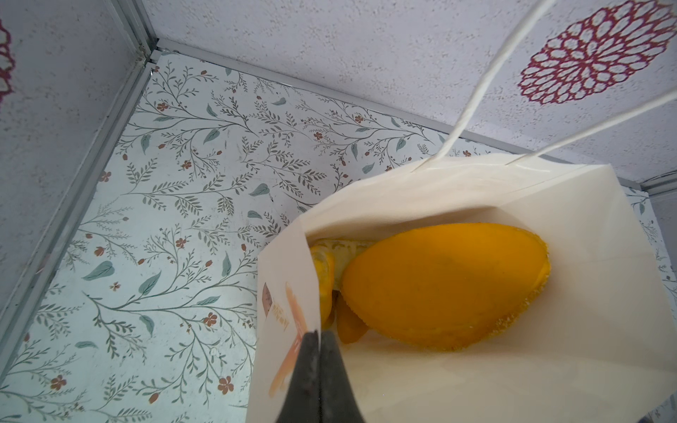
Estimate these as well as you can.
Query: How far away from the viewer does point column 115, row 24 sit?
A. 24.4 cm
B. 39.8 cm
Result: B
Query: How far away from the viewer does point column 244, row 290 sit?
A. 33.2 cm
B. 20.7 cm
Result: A
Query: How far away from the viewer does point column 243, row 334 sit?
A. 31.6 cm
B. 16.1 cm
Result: A
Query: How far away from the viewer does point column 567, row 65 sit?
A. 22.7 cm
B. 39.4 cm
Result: B
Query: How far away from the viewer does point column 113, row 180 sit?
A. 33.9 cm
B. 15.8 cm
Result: A
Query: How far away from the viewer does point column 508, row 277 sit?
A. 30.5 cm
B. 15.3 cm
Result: B
